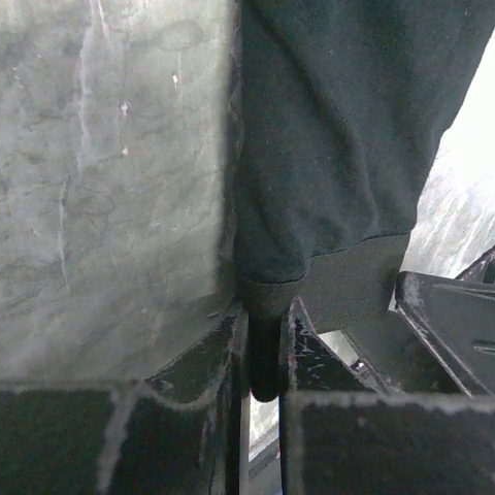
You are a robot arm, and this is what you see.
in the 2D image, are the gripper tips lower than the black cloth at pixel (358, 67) yes
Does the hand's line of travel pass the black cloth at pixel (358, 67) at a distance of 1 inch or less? no
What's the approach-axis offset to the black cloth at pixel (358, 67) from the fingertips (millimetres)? 40 millimetres
